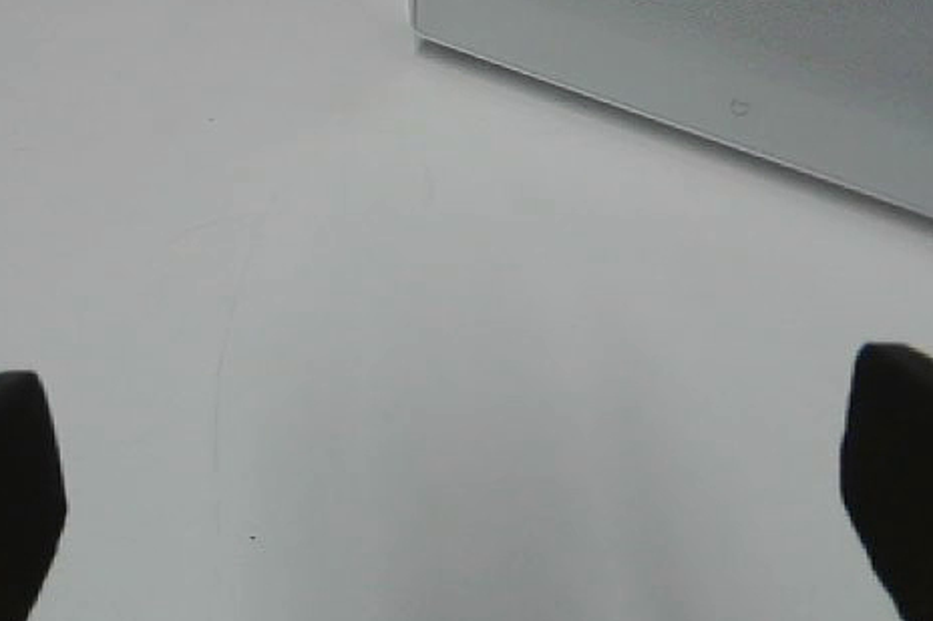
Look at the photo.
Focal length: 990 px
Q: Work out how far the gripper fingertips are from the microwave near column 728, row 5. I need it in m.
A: 0.344 m
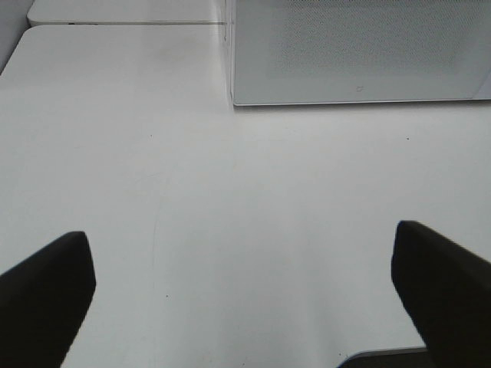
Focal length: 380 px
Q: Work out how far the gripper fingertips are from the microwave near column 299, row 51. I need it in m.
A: 0.398 m
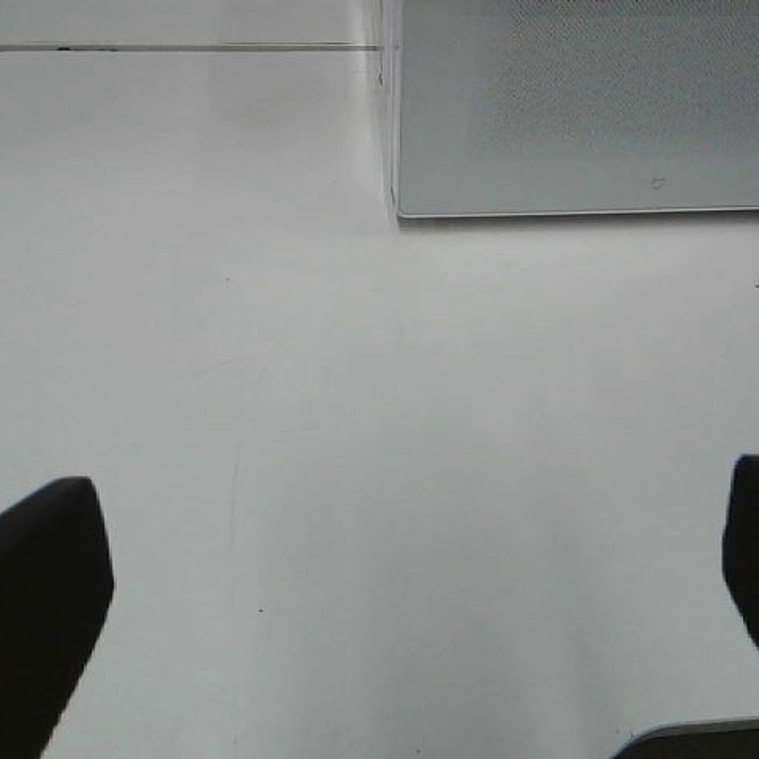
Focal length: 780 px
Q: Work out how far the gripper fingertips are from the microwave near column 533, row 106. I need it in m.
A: 0.398 m
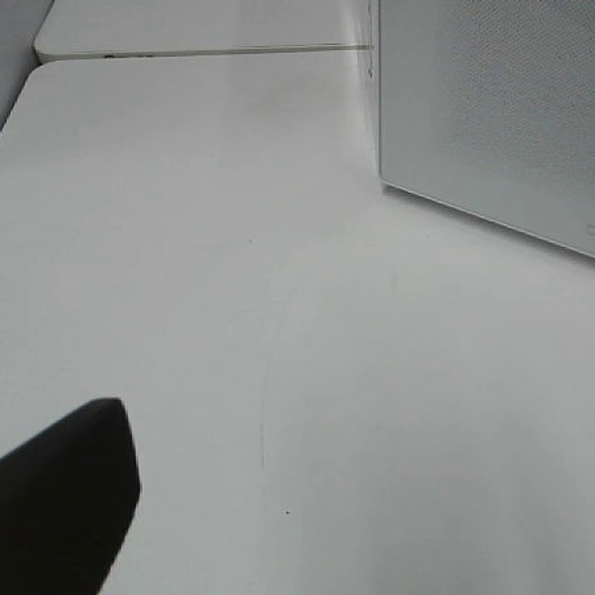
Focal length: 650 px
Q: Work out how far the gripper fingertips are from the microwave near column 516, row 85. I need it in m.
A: 0.321 m
